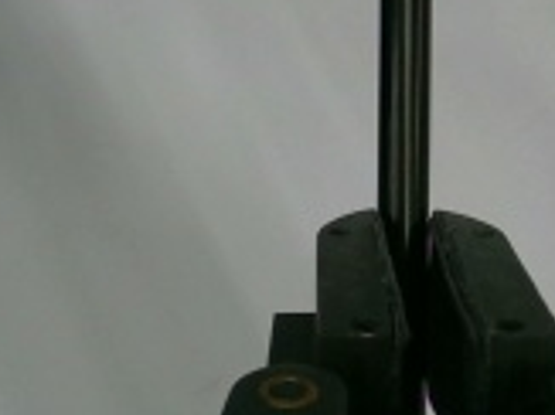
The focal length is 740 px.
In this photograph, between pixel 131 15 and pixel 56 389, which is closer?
pixel 56 389

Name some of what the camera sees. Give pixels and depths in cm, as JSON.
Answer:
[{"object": "slim black pen", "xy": [403, 25], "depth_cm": 8.5}]

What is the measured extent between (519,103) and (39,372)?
0.570 ft

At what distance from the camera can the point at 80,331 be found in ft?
0.785

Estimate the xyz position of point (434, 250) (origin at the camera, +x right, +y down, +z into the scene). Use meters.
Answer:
(0.020, 0.005, 0.090)

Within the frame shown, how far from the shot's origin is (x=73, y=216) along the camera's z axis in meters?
0.250

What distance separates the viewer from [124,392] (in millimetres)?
232

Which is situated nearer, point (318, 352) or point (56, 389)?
point (318, 352)

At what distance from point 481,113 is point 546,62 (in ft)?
0.088

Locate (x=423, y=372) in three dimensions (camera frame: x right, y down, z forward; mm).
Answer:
(18, 21, 91)

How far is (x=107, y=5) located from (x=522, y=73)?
0.144 meters

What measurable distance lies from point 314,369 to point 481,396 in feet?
0.056

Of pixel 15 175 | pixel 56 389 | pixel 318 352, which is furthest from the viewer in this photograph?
pixel 15 175

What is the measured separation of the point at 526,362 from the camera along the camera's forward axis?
71 mm

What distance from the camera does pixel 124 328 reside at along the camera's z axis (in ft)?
0.776

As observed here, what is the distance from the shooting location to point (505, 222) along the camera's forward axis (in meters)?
0.221

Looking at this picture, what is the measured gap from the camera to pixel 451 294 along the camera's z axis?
0.267ft

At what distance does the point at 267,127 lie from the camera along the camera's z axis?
0.800 ft
